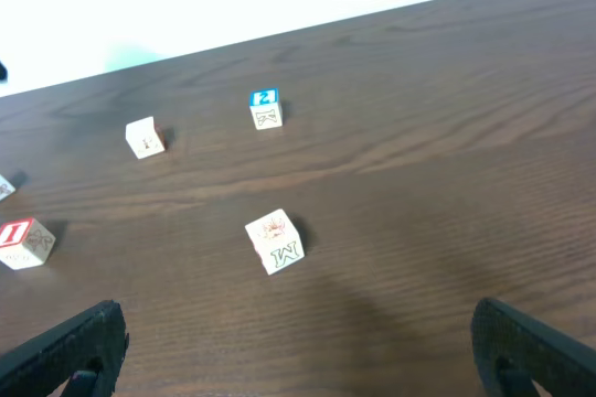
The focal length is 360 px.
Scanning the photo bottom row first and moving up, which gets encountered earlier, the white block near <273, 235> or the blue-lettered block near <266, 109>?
The white block

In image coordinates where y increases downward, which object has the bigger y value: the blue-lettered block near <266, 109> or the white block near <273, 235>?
The white block

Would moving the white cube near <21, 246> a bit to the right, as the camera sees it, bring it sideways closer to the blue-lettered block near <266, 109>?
Yes

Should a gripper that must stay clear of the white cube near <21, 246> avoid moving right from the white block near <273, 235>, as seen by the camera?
No

